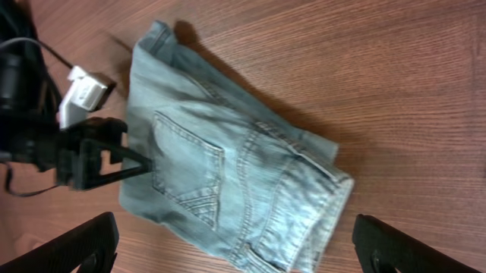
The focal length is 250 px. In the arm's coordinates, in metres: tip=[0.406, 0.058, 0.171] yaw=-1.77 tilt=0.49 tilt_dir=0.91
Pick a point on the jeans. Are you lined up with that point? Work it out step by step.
Jeans: pixel (245, 189)
Spot straight below the gripper: (317, 136)
Error right in the image ≈ -0.063 m
Error up in the image ≈ -0.056 m
Image right, in the arm's axes = (cos(yaw), sin(yaw)) = (cos(-1.77), sin(-1.77)) = (-0.198, -0.980)
Image up, in the arm's axes = (-sin(yaw), cos(yaw)) = (0.980, -0.198)
Move = error right * image right + error up * image up = -0.063 * (-0.198, -0.980) + (-0.056) * (0.980, -0.198) = (-0.042, 0.073) m
New position = tip + move = (0.406, 0.058) + (-0.042, 0.073) = (0.364, 0.131) m
Length of the move = sqrt((-0.042)^2 + 0.073^2) = 0.084 m
Lined up (within 0.02 m)? 0.084 >= 0.02, so no
